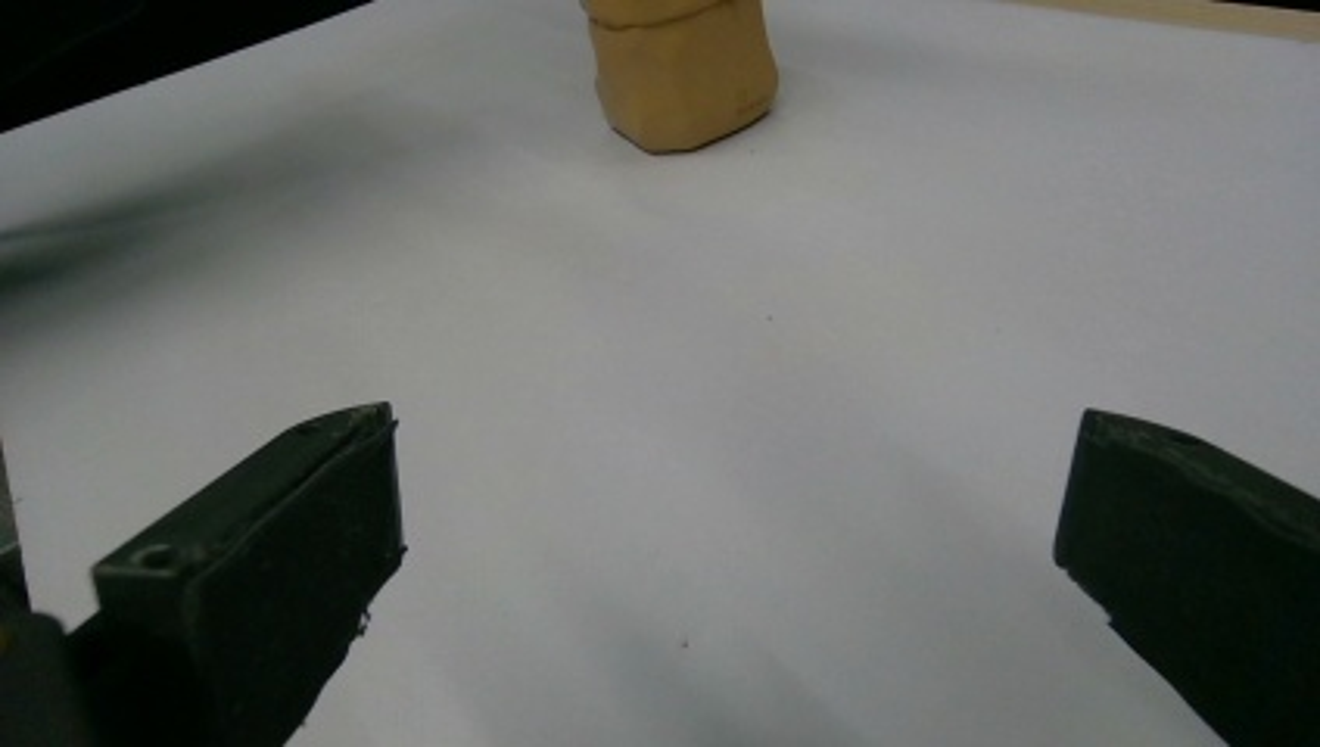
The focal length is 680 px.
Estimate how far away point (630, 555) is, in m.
0.173
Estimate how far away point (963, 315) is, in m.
0.210
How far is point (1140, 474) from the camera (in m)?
0.071
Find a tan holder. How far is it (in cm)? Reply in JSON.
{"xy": [680, 73], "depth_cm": 28.5}
